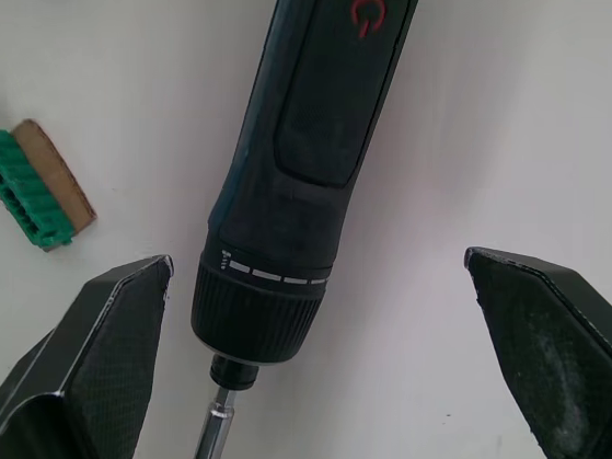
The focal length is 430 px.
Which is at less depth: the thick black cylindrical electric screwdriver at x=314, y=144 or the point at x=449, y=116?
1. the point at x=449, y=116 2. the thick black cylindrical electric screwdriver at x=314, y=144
2

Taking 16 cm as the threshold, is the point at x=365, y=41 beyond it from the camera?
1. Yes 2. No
2

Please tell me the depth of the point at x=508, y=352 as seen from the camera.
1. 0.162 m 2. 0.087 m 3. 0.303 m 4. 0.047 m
2

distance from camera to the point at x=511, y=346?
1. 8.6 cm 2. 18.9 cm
1

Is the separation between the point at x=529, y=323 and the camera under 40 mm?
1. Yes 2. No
2

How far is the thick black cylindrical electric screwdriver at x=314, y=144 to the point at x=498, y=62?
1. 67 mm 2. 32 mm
1

